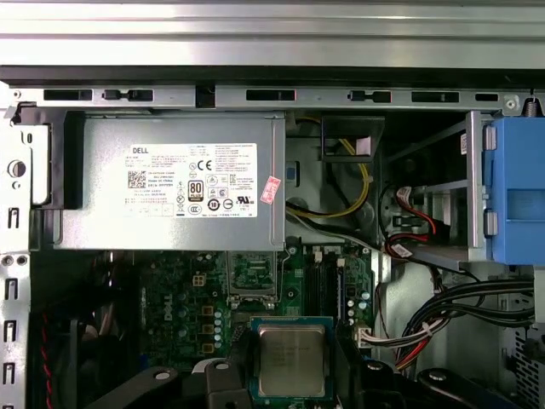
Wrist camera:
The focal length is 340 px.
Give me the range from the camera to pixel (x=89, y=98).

18.5 cm

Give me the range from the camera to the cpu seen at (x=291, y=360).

14.9 cm

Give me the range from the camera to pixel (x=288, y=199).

34.7 cm

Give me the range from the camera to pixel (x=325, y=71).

18.4 cm

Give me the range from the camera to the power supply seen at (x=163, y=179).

19.4 cm

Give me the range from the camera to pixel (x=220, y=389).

9.2 cm

